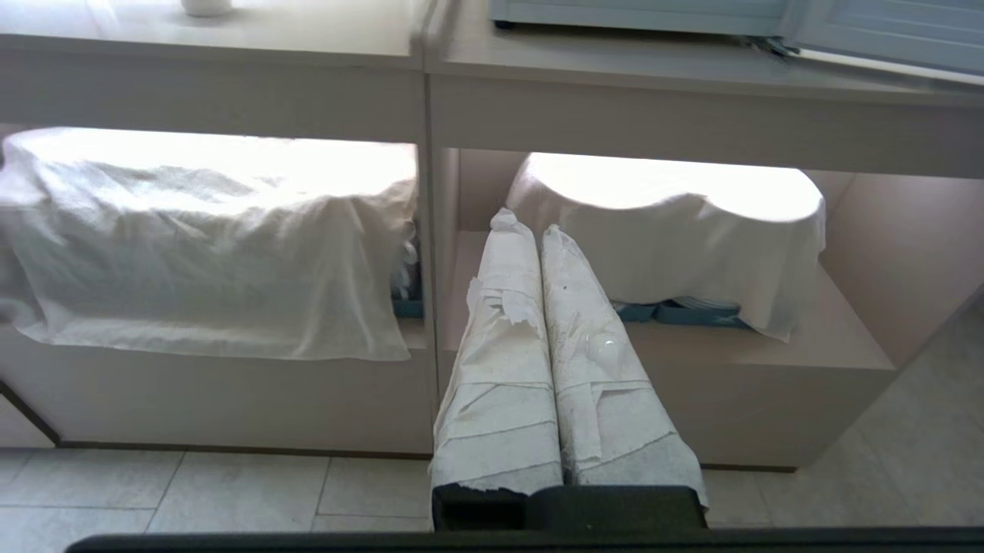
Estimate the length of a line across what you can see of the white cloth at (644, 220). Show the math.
Actual span ≈ 54.4 cm
Edges: (511, 189), (816, 261)
Span in the image = √((816 - 511)² + (261 - 189)²) = 313 px
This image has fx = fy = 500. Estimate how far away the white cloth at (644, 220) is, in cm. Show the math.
Distance from the camera = focal length × actual span / span in the image = 500 × 54.4 / 313 = 86.9 cm
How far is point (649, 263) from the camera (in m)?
0.857
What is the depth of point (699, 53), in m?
0.596
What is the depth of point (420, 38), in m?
0.518
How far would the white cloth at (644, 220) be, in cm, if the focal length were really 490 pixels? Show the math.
Distance from the camera = focal length × actual span / span in the image = 490 × 54.4 / 313 = 85.2 cm
